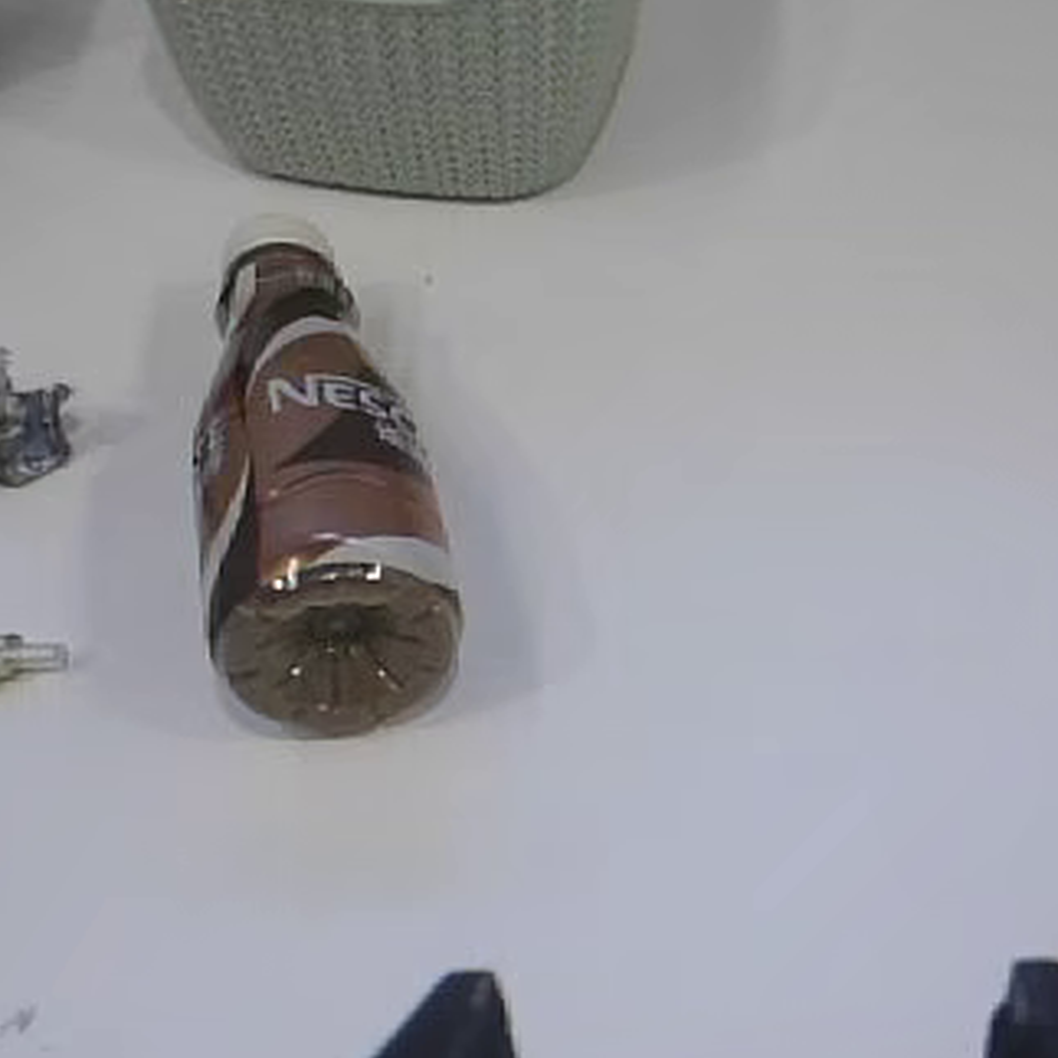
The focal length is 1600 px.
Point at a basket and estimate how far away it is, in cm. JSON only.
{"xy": [414, 73], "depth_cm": 48.6}
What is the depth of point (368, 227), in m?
0.526
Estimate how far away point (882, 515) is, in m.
0.459
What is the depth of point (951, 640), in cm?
43.1
